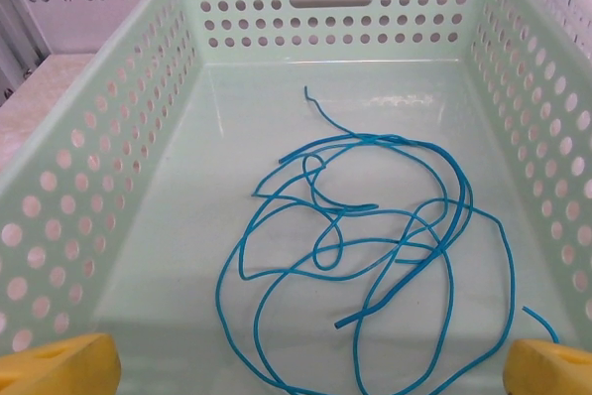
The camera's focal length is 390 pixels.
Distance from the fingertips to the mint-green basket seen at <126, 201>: 16.7 cm.
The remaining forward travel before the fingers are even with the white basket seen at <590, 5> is 14.0 cm.
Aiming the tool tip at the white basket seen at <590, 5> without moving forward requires 13.3 cm to the right and 8.1 cm up.
